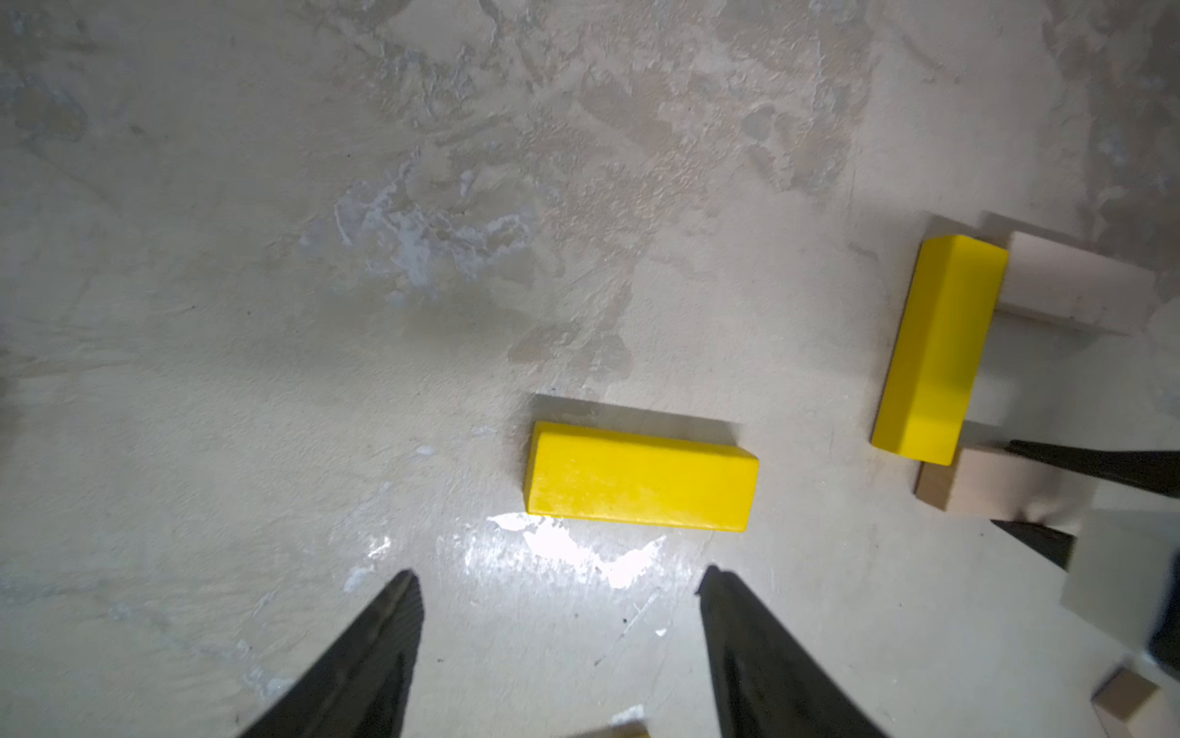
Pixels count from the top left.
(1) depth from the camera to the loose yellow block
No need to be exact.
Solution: In camera coordinates, the loose yellow block has a depth of 16 centimeters.
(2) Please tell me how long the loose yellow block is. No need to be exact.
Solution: In the real world, the longest dimension of the loose yellow block is about 9 centimeters.
